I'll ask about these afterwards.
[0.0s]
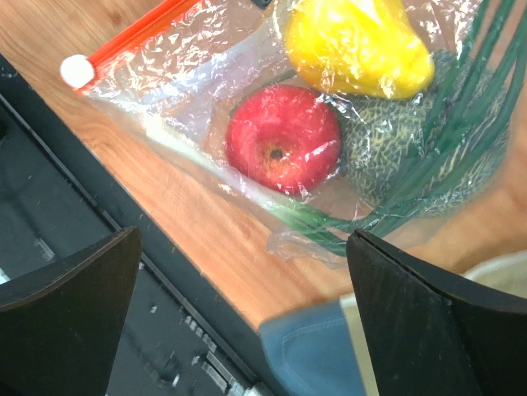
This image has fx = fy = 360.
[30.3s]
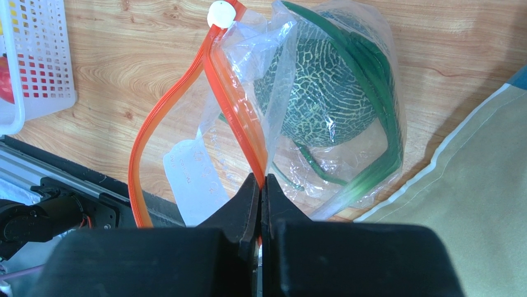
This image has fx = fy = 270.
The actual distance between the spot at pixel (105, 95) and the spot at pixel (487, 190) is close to 19.6 inches.
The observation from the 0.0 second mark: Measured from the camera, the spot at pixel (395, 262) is 4.2 inches away.
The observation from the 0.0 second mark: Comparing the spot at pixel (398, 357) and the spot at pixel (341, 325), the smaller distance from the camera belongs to the spot at pixel (398, 357).
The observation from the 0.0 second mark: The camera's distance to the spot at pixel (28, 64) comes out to 14.5 inches.
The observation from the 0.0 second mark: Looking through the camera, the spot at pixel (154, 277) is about 13.7 inches away.
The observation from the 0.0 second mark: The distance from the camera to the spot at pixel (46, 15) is 14.5 inches.
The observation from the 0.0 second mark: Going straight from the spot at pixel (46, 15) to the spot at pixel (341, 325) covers 17.1 inches.
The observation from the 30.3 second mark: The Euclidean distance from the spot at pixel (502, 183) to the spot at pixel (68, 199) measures 23.0 inches.
